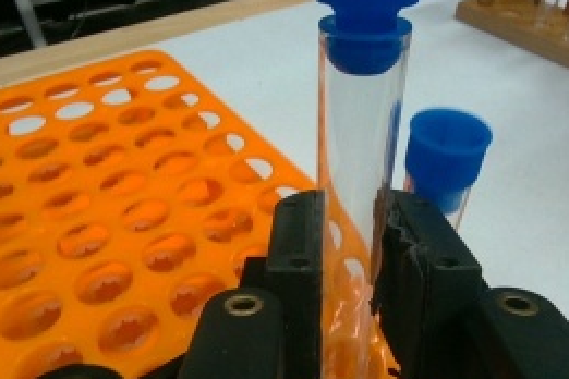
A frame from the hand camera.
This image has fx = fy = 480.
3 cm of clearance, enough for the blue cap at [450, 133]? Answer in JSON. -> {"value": true}
